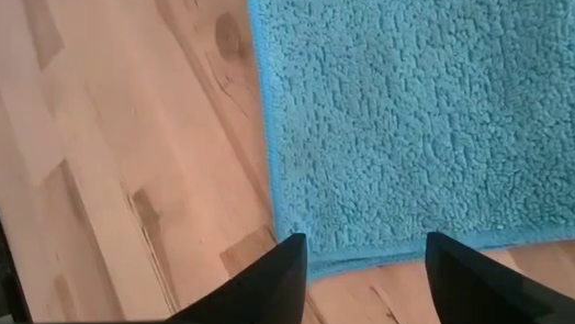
Estimate the sideways and vertical offset of the teal towel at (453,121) from the gripper's line of sight.
1. 1.5 in to the right / 1.1 in up
2. 1.5 in to the right / 1.1 in down
3. 1.5 in to the left / 1.1 in down
4. 1.5 in to the left / 1.1 in up
1
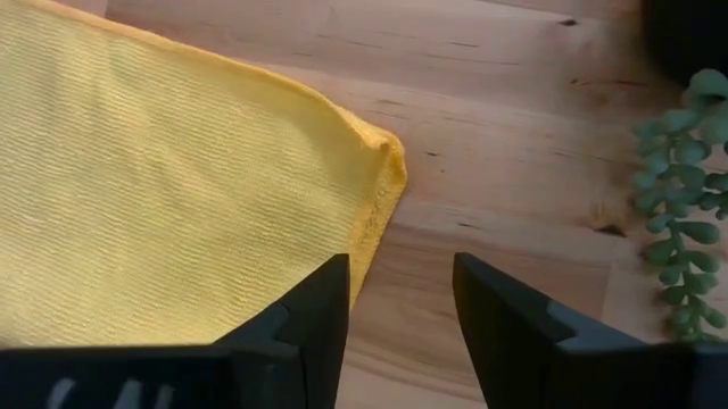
Estimate the sideways and vertical offset of the yellow towel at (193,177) from the gripper's line of sight.
1. 3.5 in to the left / 0.4 in up
2. 3.5 in to the right / 0.4 in up
1
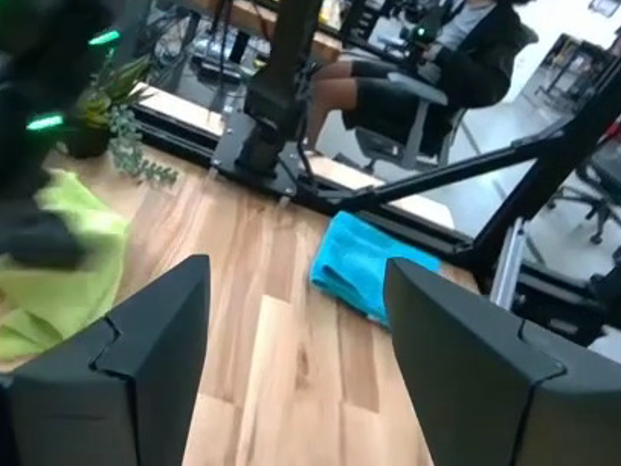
Estimate the sideways and vertical offset of the green towel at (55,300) from the gripper's line of sight.
1. 6.8 in to the left / 6.1 in down
2. 6.8 in to the right / 6.1 in down
3. 6.8 in to the left / 6.1 in up
4. 6.8 in to the right / 6.1 in up
1
